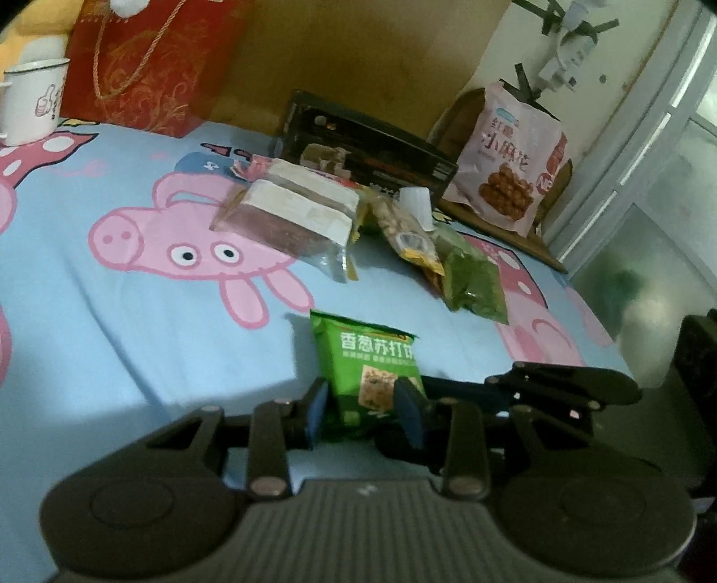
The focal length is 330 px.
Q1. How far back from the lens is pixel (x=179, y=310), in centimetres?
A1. about 16.0 centimetres

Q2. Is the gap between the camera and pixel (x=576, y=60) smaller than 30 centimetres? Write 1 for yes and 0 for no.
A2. 0

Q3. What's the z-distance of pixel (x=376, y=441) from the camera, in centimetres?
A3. about 15.5 centimetres

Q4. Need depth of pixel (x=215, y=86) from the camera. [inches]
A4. about 13.3 inches

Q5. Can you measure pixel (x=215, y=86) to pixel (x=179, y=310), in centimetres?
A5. about 36.1 centimetres

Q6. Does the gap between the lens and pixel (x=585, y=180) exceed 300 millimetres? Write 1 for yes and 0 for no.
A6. 1

